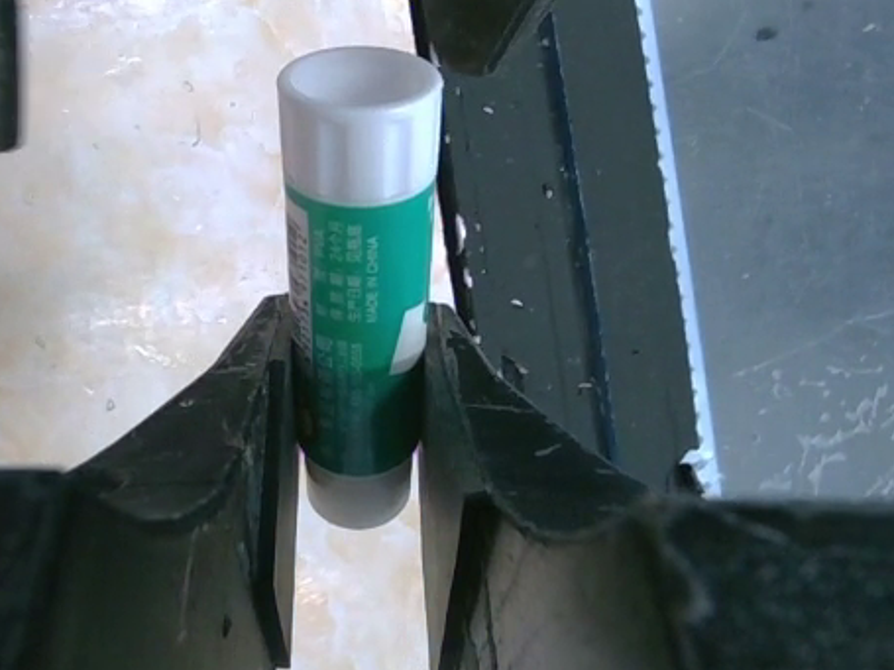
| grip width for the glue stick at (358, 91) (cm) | 1.7 |
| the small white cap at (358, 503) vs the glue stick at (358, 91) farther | small white cap |
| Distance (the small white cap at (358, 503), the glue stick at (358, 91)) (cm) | 6.6 |
